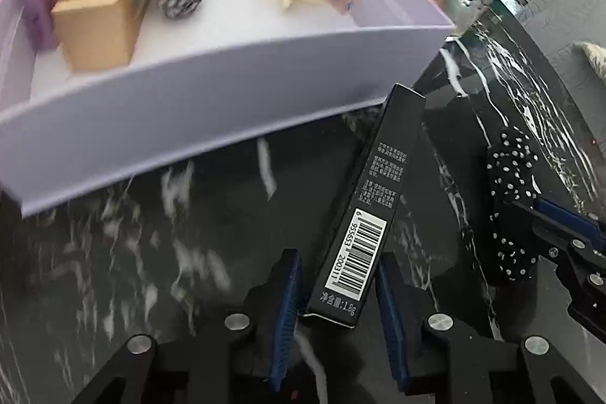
camera-to-black carton distance	0.10 m
